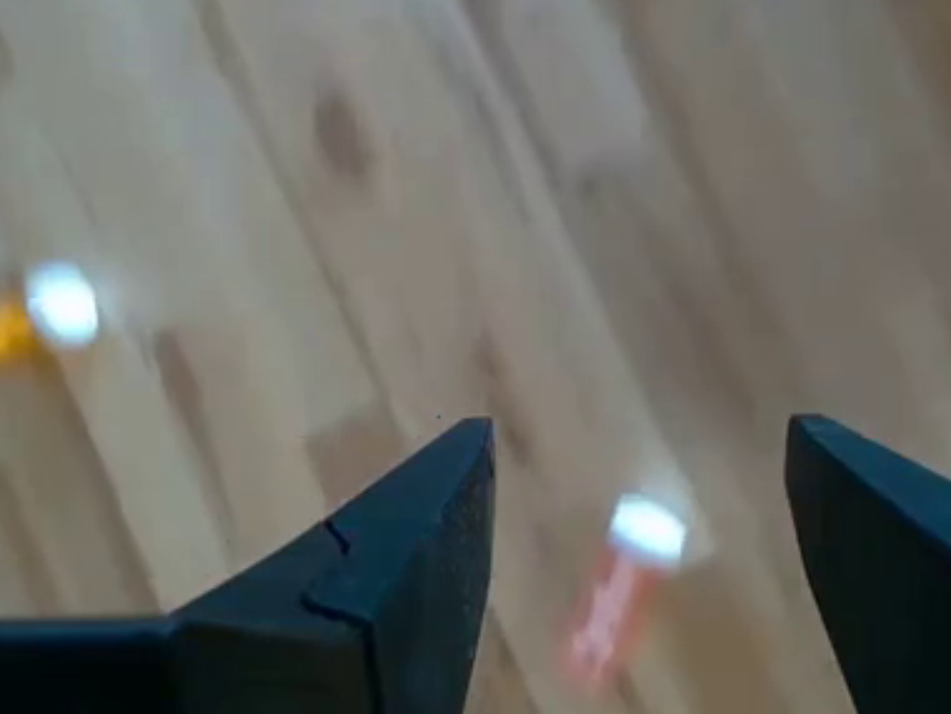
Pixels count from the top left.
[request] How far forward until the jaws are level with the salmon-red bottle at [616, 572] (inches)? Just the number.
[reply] 5.9
